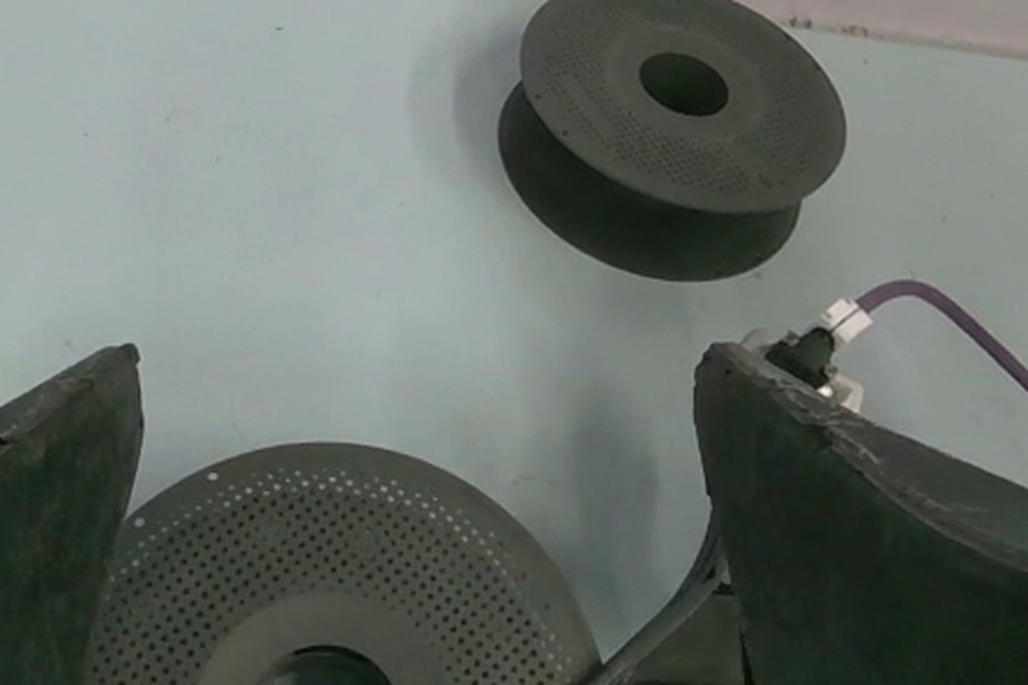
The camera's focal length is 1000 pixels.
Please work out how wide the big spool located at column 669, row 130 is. 17.5 centimeters
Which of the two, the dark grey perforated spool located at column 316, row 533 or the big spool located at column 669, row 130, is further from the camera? the big spool
